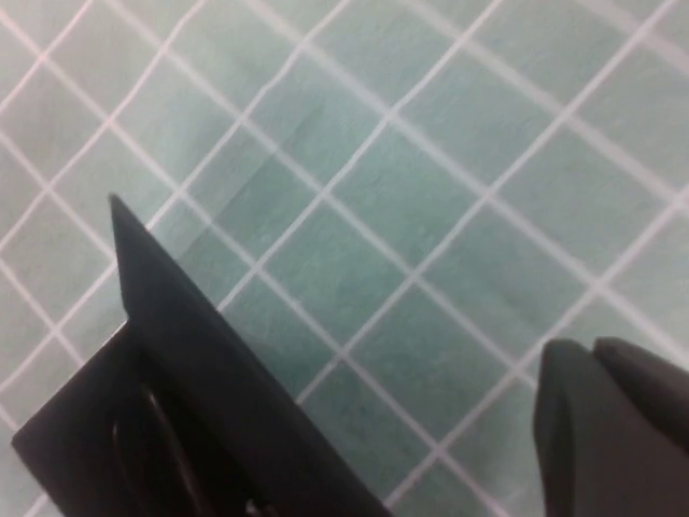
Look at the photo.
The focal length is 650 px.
Question: The spot at <640, 273> closer than the spot at <276, 119>? Return a boolean.
Answer: True

Question: Measure how far the spot at <629, 136> and the spot at <329, 98> are from each other. Reply in plain English.
Answer: About 12.4 cm, straight-line.

Question: Work out whether the spot at <84, 453> or the spot at <191, 163> is the more distant one. Reply in plain English.
Answer: My answer is the spot at <191, 163>.

Question: Give me the range from the camera to the spot at <629, 136>. Reply in plain English.
Answer: I'd say 25.5 cm.

Question: How far are the spot at <276, 119> and the spot at <640, 273> from each other? Reply in plain English.
Answer: It comes to 16.3 cm.

